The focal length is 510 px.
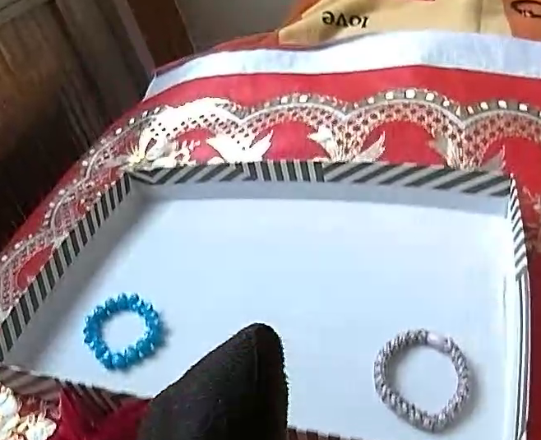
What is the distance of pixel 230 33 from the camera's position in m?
0.913

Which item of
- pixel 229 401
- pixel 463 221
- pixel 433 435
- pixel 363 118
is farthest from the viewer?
pixel 363 118

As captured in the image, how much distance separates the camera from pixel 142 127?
22.60 inches

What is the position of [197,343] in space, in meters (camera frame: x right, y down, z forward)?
(-0.046, 0.078, 0.311)

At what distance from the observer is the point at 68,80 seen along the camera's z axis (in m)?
0.730

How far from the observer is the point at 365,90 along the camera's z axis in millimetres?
488

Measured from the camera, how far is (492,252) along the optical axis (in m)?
0.328

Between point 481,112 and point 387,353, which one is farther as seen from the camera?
point 481,112

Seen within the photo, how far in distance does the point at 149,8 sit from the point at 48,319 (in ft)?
2.219

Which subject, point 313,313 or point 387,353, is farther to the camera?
point 313,313

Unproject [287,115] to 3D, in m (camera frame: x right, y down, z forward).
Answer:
(0.019, -0.105, 0.501)

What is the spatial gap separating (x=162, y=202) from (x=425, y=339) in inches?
10.88

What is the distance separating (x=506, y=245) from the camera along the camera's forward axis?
0.330m

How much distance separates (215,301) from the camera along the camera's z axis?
33.9 cm

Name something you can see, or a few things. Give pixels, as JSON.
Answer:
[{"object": "blue bead bracelet", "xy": [123, 333]}, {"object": "silver bracelet", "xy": [424, 380]}]

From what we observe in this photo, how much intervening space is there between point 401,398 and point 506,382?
2.41 inches

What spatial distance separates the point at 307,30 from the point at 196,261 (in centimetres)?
32.9

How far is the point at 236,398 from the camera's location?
0.095m
